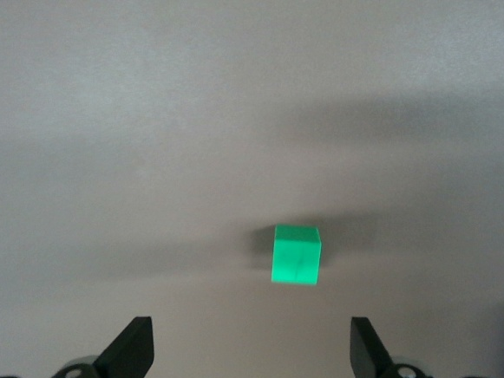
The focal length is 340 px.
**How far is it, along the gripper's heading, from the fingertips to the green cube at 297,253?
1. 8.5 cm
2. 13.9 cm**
1. 8.5 cm

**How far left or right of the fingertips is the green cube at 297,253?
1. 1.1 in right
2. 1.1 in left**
1. 1.1 in right

